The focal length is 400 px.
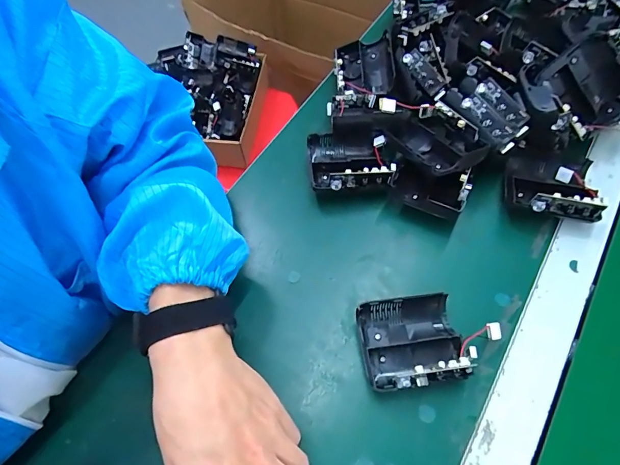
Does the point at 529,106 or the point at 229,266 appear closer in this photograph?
the point at 229,266

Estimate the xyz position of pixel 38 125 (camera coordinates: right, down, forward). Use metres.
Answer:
(-0.151, -0.060, 0.221)

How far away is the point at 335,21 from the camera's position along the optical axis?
1.164 m

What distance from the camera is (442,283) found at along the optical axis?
35.4 cm

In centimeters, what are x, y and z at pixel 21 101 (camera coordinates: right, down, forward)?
(-15.5, -7.0, 21.2)

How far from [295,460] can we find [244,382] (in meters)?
0.064

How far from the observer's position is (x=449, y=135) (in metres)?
0.394

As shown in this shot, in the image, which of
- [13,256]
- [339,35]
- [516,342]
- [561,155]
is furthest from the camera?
[339,35]

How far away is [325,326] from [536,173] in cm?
26.0

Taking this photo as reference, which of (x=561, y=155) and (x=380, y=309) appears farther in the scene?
(x=561, y=155)

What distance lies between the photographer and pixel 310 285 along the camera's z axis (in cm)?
36.1

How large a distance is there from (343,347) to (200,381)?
130 millimetres

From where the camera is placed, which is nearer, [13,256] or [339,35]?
[13,256]

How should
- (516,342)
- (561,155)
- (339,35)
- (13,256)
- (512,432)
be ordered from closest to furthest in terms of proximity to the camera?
(13,256), (512,432), (516,342), (561,155), (339,35)

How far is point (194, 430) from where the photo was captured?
0.239 meters

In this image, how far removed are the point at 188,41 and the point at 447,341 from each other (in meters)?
0.723

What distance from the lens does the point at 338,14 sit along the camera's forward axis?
1155 mm

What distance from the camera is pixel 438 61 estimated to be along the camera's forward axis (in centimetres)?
42.0

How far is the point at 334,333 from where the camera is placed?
340 mm

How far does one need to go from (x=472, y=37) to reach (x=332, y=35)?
0.844m

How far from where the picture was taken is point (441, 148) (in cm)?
36.9

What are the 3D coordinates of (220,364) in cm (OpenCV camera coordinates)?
(-5.9, 8.6, 26.0)
